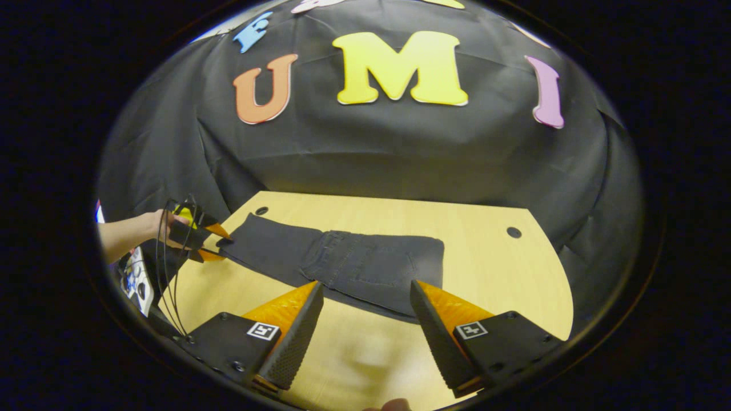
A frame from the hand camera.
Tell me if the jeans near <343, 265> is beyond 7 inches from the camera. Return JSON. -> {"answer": true}
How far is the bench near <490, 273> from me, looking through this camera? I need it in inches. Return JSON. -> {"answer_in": 12.7}
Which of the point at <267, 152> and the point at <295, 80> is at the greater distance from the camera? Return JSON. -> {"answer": "point at <267, 152>"}
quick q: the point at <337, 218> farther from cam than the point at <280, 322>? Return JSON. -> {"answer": true}
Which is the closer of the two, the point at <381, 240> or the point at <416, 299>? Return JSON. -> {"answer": "point at <416, 299>"}
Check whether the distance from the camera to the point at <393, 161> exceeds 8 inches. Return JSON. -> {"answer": true}
